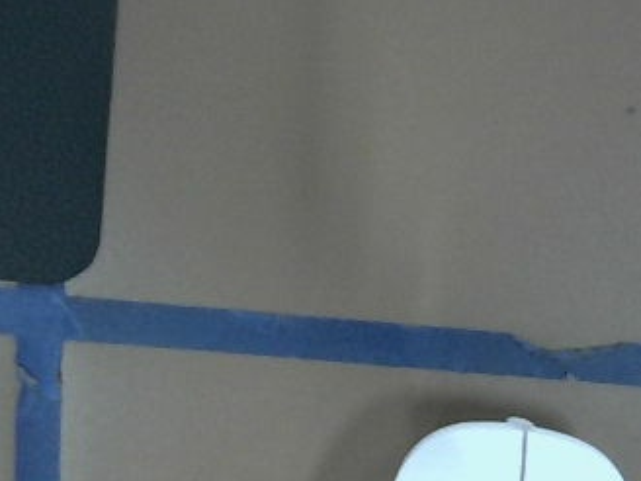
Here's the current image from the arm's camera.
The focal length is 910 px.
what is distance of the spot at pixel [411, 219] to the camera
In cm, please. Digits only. 19.1
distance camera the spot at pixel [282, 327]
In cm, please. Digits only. 19.6
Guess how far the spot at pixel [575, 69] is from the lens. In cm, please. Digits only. 18.3
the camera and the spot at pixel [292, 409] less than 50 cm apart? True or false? True
